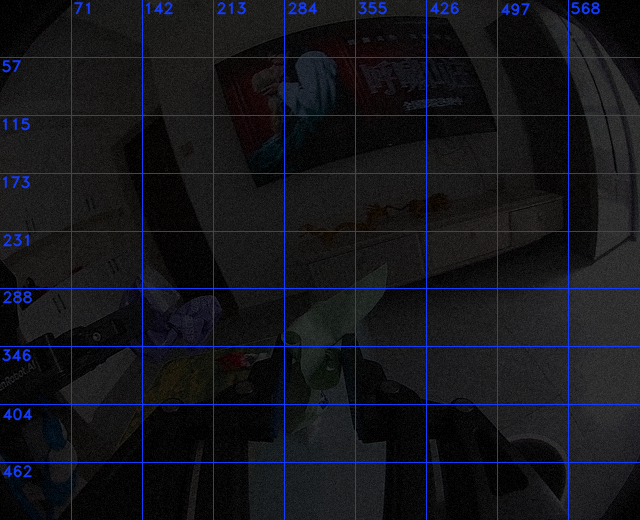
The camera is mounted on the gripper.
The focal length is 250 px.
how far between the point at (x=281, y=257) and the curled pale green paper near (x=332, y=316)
around 1.44 m
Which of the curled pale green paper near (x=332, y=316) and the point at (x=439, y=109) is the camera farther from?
the point at (x=439, y=109)
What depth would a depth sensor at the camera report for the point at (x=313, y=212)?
around 1.39 m
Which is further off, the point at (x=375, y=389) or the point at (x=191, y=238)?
the point at (x=191, y=238)
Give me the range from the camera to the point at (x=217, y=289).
around 2.36 m
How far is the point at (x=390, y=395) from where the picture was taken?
around 0.07 m
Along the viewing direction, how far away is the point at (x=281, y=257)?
around 1.53 m
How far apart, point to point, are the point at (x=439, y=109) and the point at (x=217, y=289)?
around 2.42 m
